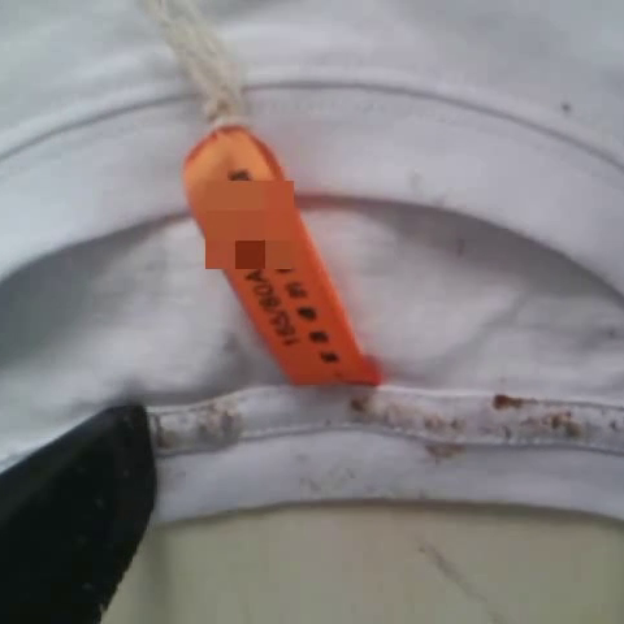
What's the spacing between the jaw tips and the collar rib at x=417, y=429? Approximately 0.4 inches
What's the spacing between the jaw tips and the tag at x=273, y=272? Approximately 1.9 inches
